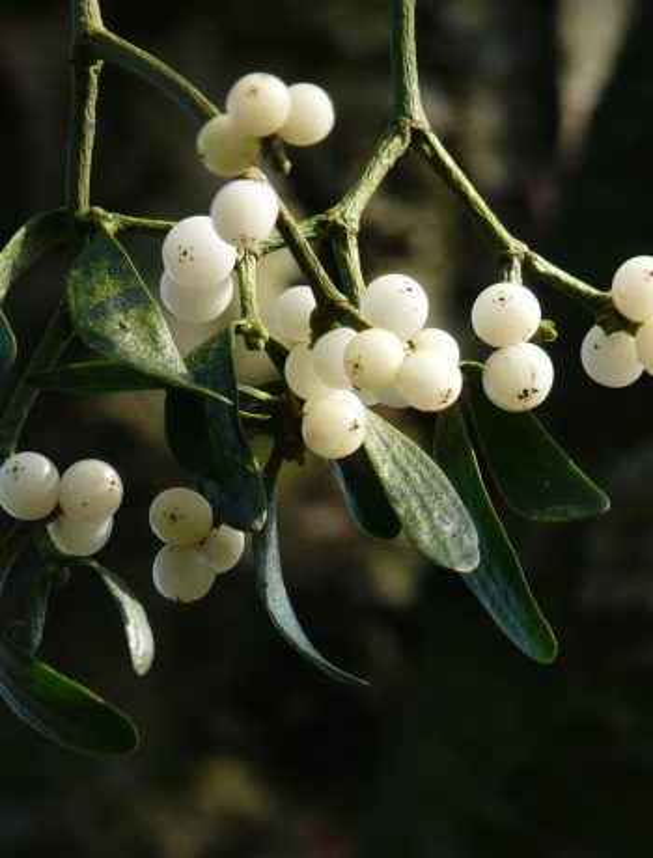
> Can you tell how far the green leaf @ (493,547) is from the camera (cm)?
~33.3cm
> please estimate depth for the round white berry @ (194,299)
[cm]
~31.9cm
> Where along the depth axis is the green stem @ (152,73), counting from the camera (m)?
~0.304m
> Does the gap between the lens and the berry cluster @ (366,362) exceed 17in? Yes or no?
No
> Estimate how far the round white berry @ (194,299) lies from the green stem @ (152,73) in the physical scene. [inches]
~1.2in
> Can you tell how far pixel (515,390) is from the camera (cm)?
~32.0cm
